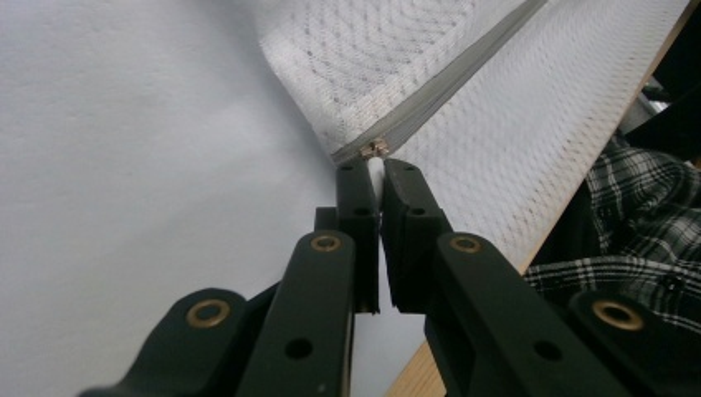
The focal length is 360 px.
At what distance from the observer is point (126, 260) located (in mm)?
105

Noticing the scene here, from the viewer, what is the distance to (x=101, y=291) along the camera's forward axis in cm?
10.1

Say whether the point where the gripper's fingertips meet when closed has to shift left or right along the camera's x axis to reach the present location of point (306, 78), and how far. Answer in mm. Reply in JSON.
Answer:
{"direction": "left", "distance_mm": 26}

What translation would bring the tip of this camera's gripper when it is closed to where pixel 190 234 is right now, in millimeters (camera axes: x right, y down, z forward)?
(-60, 9, 2)

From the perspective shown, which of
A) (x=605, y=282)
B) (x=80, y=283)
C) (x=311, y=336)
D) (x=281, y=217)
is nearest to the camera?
(x=311, y=336)

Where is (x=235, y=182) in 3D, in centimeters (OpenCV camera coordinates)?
(-3.9, -0.5, 12.3)

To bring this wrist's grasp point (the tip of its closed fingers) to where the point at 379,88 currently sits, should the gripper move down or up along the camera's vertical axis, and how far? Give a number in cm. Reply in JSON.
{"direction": "up", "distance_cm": 4.4}

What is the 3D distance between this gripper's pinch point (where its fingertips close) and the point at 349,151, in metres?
0.032

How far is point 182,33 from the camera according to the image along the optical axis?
127 mm

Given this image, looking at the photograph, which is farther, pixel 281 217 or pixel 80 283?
pixel 281 217

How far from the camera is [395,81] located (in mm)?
145

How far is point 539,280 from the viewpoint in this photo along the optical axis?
256 millimetres

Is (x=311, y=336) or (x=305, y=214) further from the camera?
(x=305, y=214)

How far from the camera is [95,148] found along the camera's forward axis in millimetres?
108

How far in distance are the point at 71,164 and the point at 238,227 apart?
0.051 m

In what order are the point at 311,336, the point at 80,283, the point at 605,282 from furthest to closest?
1. the point at 605,282
2. the point at 80,283
3. the point at 311,336

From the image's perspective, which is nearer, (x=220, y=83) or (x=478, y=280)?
(x=478, y=280)

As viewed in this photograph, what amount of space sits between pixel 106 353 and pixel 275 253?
54mm

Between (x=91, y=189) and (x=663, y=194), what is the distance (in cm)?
41.3

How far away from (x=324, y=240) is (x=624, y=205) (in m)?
0.334

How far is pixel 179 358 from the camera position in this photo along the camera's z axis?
5.1 cm

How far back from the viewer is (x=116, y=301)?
0.102 m

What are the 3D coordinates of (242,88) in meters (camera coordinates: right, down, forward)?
(-0.040, -0.040, 0.131)

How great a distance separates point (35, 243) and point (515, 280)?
0.395ft

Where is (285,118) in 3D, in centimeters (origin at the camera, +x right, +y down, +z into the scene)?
(-2.5, -3.0, 13.5)

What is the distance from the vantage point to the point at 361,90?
13.5 centimetres

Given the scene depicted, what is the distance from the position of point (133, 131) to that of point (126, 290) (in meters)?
0.049
